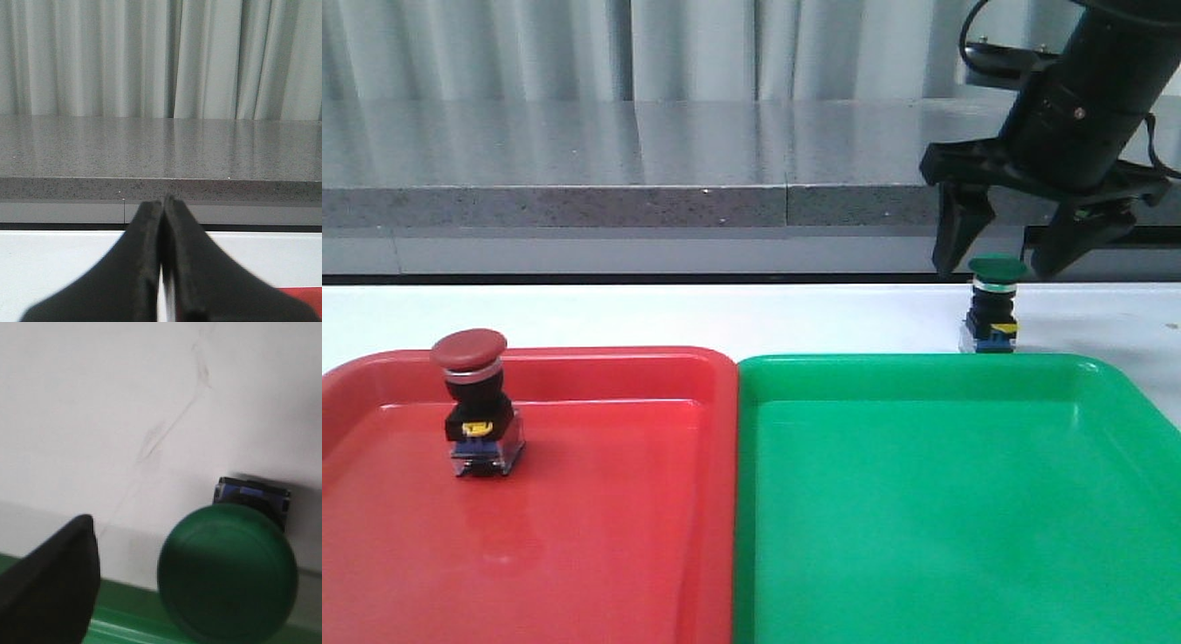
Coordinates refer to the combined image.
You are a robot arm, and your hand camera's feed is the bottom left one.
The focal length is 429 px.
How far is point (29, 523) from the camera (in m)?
0.205
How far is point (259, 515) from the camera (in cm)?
11.9
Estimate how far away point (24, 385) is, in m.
0.209
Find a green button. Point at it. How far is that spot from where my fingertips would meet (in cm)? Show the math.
Where the fingertips would meet: at (234, 542), depth ≈ 11.7 cm
Green button: at (228, 570), depth ≈ 11.6 cm
Forward = object depth - fingertip depth = 11.6 - 11.7 = -0.1 cm
Right of the fingertips ≈ -0.2 cm
Down from the fingertips ≈ 0.7 cm
Total distance = √(forward² + right² + down²) = √((-0.1)² + (-0.2)² + 0.7²) = 0.7 cm
